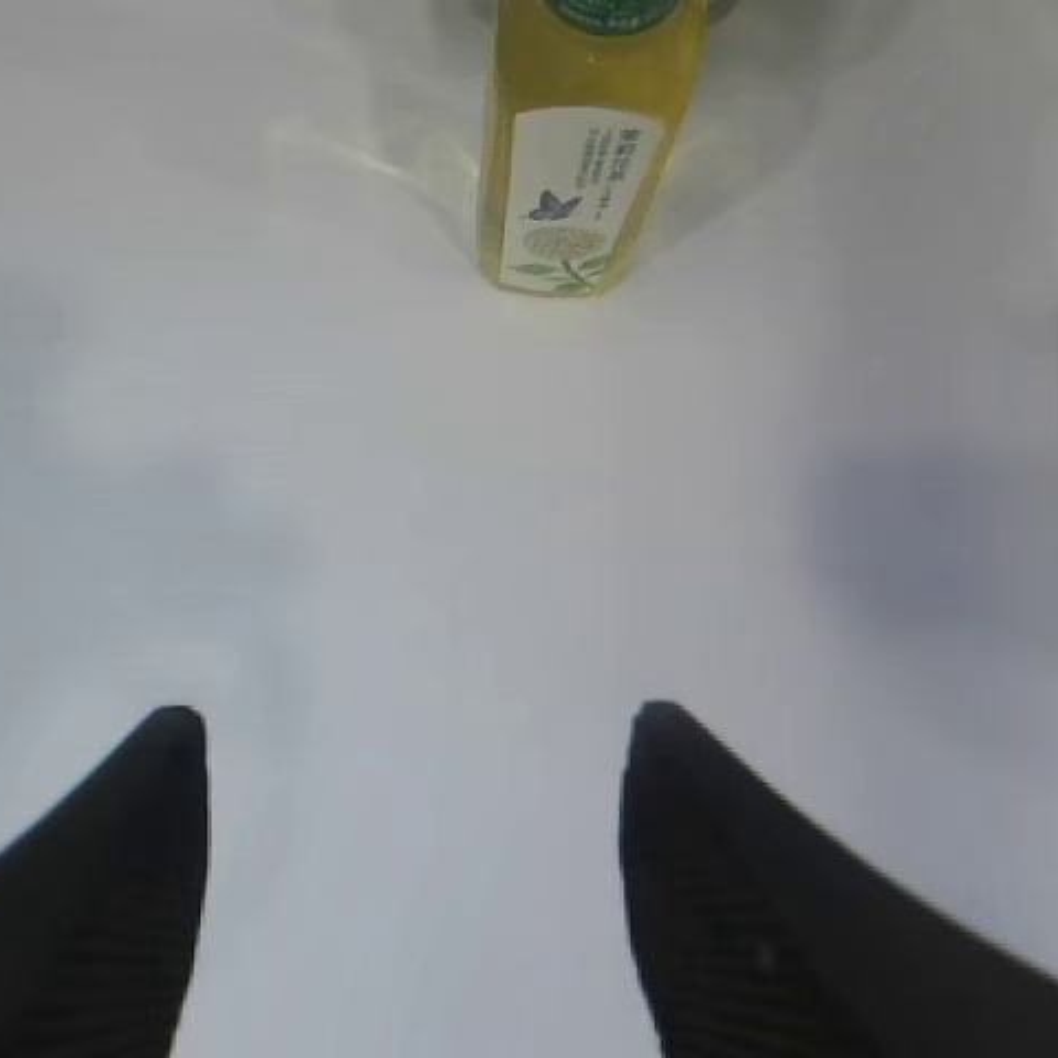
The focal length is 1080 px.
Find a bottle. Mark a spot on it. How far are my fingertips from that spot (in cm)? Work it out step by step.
Where the fingertips would meet: at (412, 781), depth ≈ 12.0 cm
Bottle: at (580, 155), depth ≈ 33.4 cm
Forward = object depth − fingertip depth = 33.4 − 12.0 = 21.4 cm
Right of the fingertips ≈ 5.6 cm
Down from the fingertips ≈ -13.6 cm
Straight-line distance = √(forward² + right² + down²) = √(21.4² + 5.6² + (-13.6)²) = 26.0 cm
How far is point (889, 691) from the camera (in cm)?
39.0
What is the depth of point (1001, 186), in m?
0.438
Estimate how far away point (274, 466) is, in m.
0.420
